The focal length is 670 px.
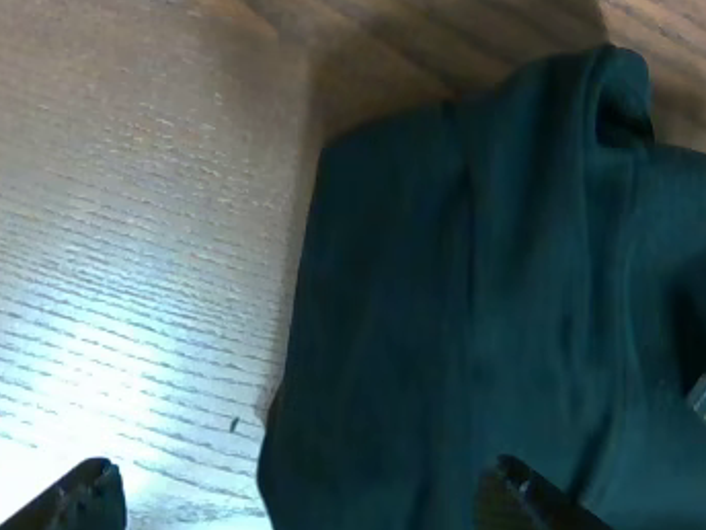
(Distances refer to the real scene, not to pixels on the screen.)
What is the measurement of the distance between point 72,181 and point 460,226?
0.463 ft

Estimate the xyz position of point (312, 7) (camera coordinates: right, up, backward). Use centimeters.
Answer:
(-1.5, 9.6, -24.6)

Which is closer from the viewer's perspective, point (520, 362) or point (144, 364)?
point (520, 362)

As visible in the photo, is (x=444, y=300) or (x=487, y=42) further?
(x=487, y=42)

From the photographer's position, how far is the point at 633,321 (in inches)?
8.75

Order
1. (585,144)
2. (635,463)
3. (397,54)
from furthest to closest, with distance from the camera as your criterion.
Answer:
1. (397,54)
2. (635,463)
3. (585,144)

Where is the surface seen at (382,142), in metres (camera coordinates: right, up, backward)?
(0.010, 0.043, -0.234)

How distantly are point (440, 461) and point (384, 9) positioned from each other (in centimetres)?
16.4

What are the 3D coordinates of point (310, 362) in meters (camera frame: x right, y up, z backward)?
(-0.016, -0.036, -0.244)

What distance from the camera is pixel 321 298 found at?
0.803 feet

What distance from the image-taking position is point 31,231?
23.9 centimetres

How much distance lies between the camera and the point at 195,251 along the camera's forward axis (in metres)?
0.253

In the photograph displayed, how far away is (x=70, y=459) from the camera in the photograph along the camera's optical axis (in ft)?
0.845

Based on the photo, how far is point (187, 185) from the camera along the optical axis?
0.248 m

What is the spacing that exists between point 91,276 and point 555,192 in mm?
168

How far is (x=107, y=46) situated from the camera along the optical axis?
23.4cm

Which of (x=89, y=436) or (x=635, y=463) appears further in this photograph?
(x=89, y=436)

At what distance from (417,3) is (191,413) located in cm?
18.3

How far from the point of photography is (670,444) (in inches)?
9.27

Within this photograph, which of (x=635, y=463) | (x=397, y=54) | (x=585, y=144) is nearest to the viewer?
(x=585, y=144)

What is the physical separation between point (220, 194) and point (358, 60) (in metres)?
0.073

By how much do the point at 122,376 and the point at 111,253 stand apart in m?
0.049

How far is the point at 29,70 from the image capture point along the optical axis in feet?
0.753
